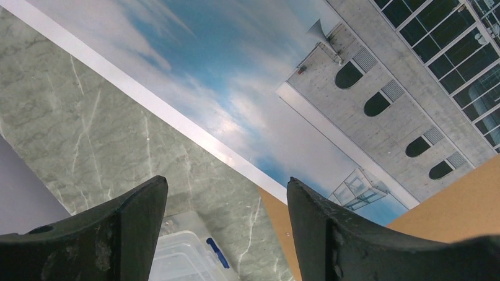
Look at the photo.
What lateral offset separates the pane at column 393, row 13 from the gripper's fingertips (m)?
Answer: right 0.108 m
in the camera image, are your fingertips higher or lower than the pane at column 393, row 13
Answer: lower
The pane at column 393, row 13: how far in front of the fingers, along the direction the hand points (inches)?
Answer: 3.9 in
